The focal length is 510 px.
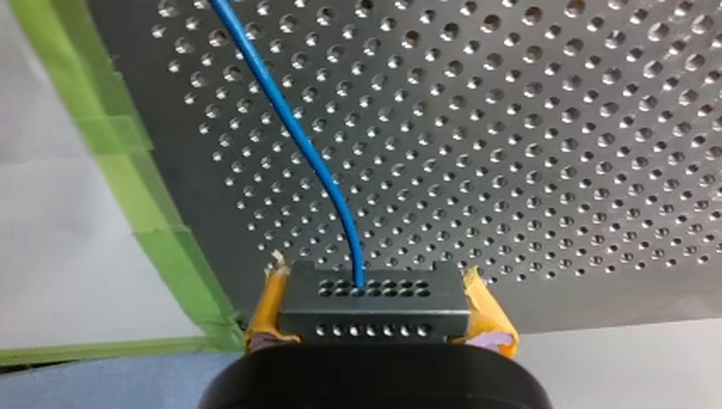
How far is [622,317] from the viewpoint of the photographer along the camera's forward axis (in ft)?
1.311

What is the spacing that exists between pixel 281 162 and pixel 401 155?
7.6cm

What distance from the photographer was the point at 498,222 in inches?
13.55

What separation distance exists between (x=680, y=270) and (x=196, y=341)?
0.399m

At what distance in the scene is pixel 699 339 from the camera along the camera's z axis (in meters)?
0.411

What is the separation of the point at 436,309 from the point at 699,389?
47.0cm

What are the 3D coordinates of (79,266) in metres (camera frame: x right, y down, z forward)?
(-0.227, 0.038, 0.412)

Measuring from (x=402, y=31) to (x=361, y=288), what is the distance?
0.189 m

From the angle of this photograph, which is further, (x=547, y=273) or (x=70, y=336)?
(x=70, y=336)

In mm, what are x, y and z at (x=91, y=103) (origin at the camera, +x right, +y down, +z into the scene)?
(-162, -69, 307)

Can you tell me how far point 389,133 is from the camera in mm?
306

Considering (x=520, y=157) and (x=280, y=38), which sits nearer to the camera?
(x=280, y=38)

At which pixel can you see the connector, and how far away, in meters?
(375, 295), 0.115 meters

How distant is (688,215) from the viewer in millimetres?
329

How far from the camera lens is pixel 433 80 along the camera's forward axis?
282 mm

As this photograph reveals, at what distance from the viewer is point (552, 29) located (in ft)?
0.851

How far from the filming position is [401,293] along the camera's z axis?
0.114 m

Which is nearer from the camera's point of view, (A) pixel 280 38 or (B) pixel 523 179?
(A) pixel 280 38
